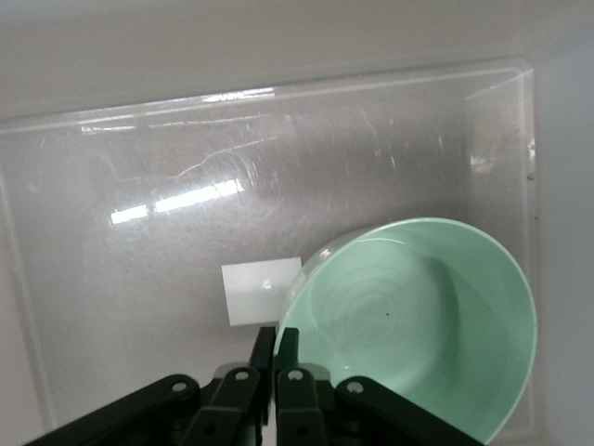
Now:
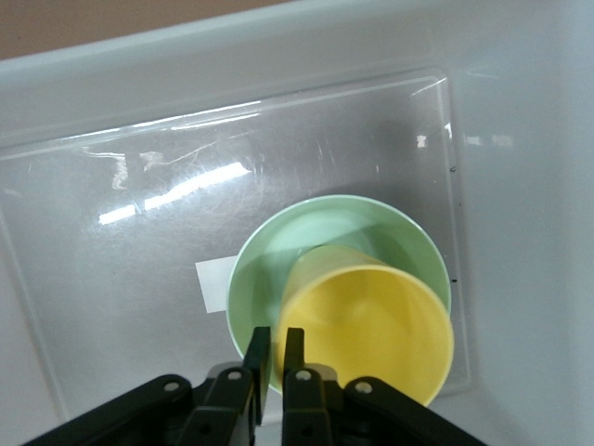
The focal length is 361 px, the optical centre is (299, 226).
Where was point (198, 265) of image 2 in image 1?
[224, 268]
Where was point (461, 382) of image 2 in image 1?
[521, 430]
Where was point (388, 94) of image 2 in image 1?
[462, 85]
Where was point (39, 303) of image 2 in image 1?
[37, 299]
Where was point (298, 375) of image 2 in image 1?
on the gripper
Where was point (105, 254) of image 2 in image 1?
[118, 248]
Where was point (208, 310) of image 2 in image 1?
[231, 322]
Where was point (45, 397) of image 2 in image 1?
[32, 410]
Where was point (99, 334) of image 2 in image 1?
[103, 340]
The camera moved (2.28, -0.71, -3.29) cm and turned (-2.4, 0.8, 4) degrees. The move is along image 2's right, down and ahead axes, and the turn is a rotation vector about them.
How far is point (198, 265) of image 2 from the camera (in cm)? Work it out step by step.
In image 1: (224, 268)
Lens distortion: small
Without the rotation = (224, 268) rotated by (2.4, -0.8, -4) degrees = (222, 258)
Parallax in x = 222 - 198 = 24 px
Pixels from centre = 222 - 299 = -77 px
Depth = (focal length × move right - pixels from centre × move ahead) / parallax = (361 × 2.28 - (-77) × (-3.29)) / 24 = (823.08 - 253.33) / 24 = 569.75 / 24 = 23.7 cm
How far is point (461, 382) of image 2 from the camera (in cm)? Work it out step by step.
In image 1: (521, 430)
Lens distortion: small
Without the rotation = (521, 430) rotated by (2.4, -0.8, -4) degrees = (522, 394)
Parallax in x = 522 - 461 = 61 px
Pixels from centre = 522 - 299 = 223 px
Depth = (focal length × move right - pixels from centre × move ahead) / parallax = (361 × 2.28 - 223 × (-3.29)) / 61 = (823.08 - (-733.67)) / 61 = 1556.75 / 61 = 25.5 cm
